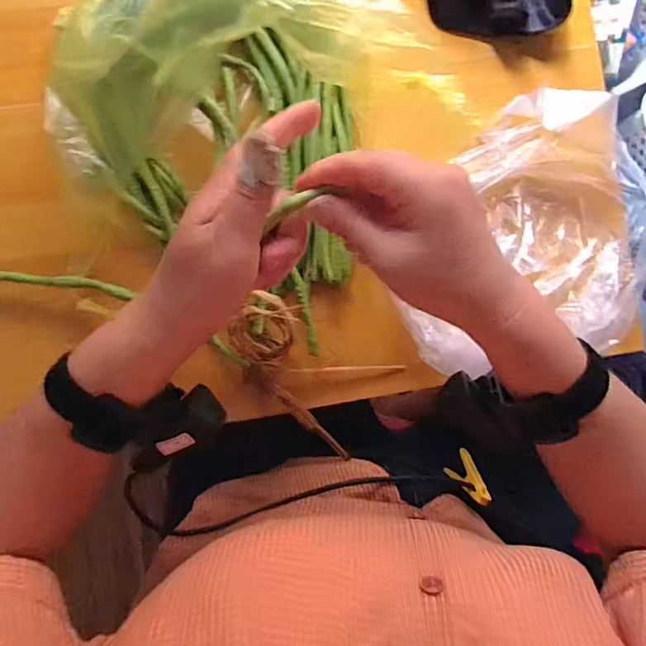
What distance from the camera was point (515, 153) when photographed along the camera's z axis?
407mm

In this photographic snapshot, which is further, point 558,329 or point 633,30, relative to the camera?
point 633,30

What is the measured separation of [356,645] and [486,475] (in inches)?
11.45

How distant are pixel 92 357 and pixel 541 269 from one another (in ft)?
1.236

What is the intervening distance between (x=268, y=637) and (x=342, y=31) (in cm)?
32.0

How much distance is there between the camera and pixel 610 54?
511 millimetres

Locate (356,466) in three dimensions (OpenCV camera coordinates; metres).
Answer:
(0.031, 0.131, 0.432)

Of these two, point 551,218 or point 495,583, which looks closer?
point 495,583

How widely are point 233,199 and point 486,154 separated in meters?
0.252

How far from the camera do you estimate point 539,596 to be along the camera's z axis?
0.266 m

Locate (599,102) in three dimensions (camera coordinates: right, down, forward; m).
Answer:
(0.241, -0.192, 0.413)

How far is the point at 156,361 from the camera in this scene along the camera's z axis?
0.893 ft

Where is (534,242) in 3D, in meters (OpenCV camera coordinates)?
(0.193, -0.074, 0.432)

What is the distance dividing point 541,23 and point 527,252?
0.722ft

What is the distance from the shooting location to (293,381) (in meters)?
0.418

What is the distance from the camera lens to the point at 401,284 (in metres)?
0.268

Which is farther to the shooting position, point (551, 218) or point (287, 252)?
point (551, 218)

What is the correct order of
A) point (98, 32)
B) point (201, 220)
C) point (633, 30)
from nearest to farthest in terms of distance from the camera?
point (201, 220) → point (98, 32) → point (633, 30)

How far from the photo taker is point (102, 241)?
0.391m

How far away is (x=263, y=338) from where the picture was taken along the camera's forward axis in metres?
0.415

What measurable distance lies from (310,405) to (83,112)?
0.290 meters

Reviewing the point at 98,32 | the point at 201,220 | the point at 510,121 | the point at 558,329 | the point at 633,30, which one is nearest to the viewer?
the point at 201,220

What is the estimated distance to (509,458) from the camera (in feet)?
1.548
